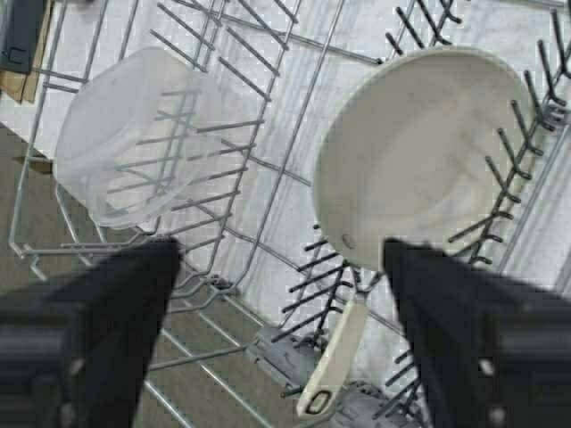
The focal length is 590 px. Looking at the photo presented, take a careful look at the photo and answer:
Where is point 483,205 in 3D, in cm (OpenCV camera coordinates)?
(14.2, -1.9, 43.2)

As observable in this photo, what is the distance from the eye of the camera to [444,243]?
0.43 metres

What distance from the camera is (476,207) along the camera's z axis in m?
0.43

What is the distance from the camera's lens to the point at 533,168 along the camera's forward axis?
41.1cm

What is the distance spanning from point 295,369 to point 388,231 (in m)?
0.14

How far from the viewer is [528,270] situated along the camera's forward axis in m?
0.42

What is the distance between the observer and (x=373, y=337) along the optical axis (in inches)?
19.67

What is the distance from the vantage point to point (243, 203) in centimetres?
58.3

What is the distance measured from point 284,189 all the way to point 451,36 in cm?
19.5

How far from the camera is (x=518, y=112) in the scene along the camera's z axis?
1.219 ft

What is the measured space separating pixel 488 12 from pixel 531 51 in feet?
0.15

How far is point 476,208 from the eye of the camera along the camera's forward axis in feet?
1.43

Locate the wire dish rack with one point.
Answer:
[268, 169]

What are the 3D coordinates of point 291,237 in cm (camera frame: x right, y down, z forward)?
(0.3, 0.5, 54.3)
